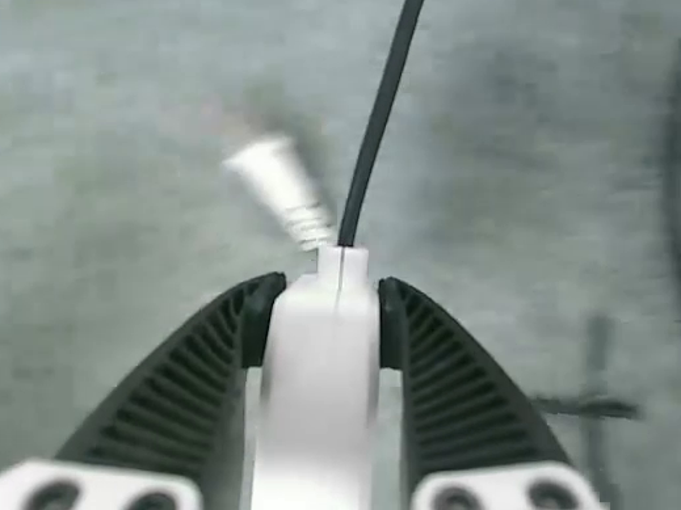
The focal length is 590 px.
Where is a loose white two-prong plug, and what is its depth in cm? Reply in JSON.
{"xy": [276, 192], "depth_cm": 20.4}
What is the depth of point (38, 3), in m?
0.201
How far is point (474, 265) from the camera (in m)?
0.203
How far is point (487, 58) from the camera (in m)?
0.193
